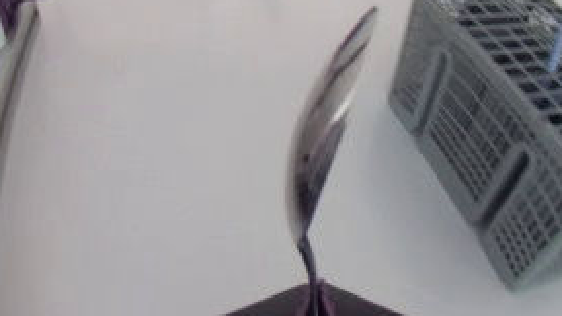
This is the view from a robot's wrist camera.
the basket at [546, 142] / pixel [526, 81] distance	4.8 centimeters
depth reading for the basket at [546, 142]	23.4 centimeters
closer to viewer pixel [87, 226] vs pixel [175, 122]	pixel [87, 226]
